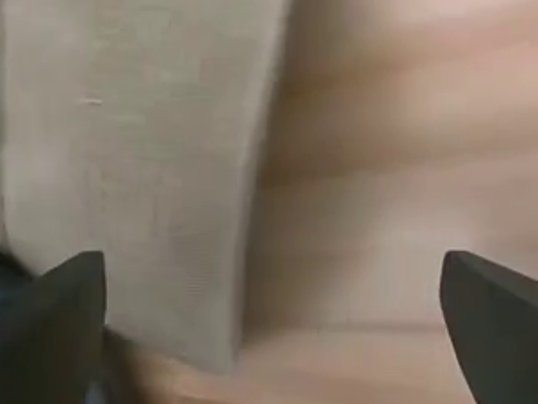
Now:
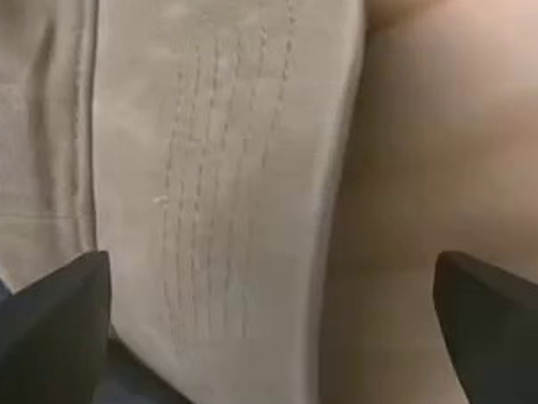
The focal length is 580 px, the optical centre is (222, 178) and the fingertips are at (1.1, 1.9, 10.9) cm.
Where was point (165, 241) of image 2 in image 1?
[92, 144]
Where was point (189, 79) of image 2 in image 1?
out of view
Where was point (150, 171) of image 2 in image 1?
[78, 73]
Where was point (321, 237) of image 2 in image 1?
[256, 144]
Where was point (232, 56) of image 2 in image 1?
out of view
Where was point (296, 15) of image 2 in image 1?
out of view
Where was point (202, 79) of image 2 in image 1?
out of view
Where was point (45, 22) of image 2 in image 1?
out of view
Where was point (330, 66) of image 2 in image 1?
out of view
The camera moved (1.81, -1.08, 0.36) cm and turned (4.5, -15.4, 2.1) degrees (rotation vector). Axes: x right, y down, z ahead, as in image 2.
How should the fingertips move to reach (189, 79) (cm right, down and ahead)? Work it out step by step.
In image 1: out of view, so can't triangulate
Depth by eye ≈ 12.8 cm
Right of the camera = (x - centre x) * depth / focal length = (189 - 222) * 12.8 / 580 = -0.7 cm
Down from the camera = (y - centre y) * depth / focal length = (79 - 178) * 12.8 / 580 = -2.2 cm
From the fingertips = (right, down, depth) - fingertips = (-0.7, -2.2, 12.8) - (1.1, 1.9, 10.9) = (-1.8, -4.1, 1.9) cm
If I closed now, would that point be between the fingertips? no
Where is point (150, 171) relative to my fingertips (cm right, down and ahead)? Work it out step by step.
In image 1: (78, 73)
Lens distortion: small
Without the rotation = (78, 73) rotated by (-4.5, 15.4, -2.1) degrees = (235, 124)
Shift in x = 235 - 150 = 85 px
Pixels from centre = 235 - 222 = 13 px
Depth = (focal length * move right - pixels from centre * move ahead) / shift = (580 * 1.81 - 13 * 0.36) / 85 = (1049.8 - 4.68) / 85 = 1045.12 / 85 = 12.3 cm
Right of the camera = (x - centre x) * depth / focal length = (150 - 222) * 12.3 / 580 = -1.5 cm
Down from the camera = (y - centre y) * depth / focal length = (171 - 178) * 12.3 / 580 = -0.1 cm
From the fingertips = (right, down, depth) - fingertips = (-1.5, -0.1, 12.3) - (1.1, 1.9, 10.9) = (-2.6, -2.0, 1.4) cm
If I closed now, would that point be between the fingertips? no
